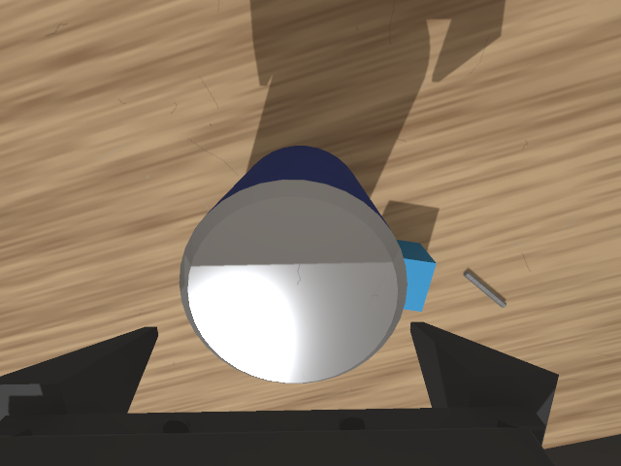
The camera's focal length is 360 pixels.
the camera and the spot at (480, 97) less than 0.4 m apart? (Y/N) Y
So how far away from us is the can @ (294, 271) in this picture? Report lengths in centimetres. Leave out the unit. 10.9
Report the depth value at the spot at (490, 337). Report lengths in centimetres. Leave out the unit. 24.7
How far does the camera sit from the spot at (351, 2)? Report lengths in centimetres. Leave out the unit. 18.0
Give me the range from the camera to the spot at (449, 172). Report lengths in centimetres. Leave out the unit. 20.9
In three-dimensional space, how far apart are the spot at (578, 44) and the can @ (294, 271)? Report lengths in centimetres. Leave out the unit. 20.0
